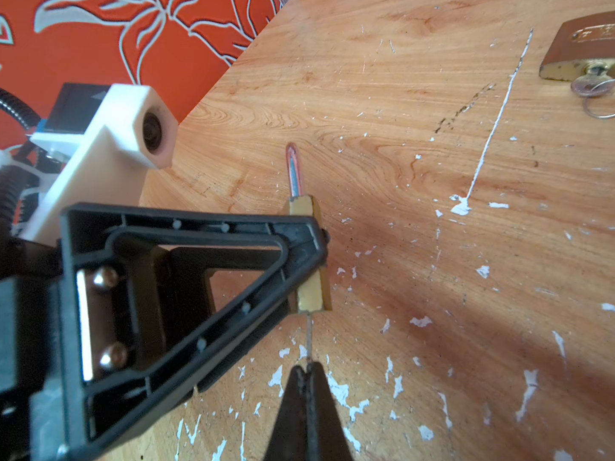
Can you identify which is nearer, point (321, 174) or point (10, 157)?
point (10, 157)

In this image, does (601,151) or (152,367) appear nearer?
(152,367)

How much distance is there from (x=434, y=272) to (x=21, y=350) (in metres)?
0.184

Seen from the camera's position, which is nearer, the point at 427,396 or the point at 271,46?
the point at 427,396

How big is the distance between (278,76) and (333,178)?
0.892ft

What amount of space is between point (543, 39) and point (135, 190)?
1.039 ft

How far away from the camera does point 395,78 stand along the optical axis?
0.297 m

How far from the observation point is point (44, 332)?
0.077m

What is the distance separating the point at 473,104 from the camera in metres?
0.229

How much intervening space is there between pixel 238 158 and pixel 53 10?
0.413 metres

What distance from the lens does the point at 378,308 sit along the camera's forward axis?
187mm

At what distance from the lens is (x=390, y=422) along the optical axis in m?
0.155

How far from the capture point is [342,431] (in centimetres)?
6.8

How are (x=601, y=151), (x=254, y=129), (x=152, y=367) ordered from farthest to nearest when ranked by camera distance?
(x=254, y=129) → (x=601, y=151) → (x=152, y=367)

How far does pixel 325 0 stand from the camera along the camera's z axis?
0.517 m

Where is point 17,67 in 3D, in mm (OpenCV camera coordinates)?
(-469, -248, 448)

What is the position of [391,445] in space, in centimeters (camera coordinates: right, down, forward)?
(4.2, 10.0, 15.0)

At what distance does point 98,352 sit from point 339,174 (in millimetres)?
223

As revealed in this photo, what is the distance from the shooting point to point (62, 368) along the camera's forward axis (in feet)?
0.246

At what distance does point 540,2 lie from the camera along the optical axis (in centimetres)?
24.7

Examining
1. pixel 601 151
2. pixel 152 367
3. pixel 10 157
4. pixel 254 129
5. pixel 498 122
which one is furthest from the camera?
pixel 254 129

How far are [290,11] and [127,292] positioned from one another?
0.674 meters

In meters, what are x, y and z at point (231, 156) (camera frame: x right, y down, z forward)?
(-0.106, -0.098, 0.395)
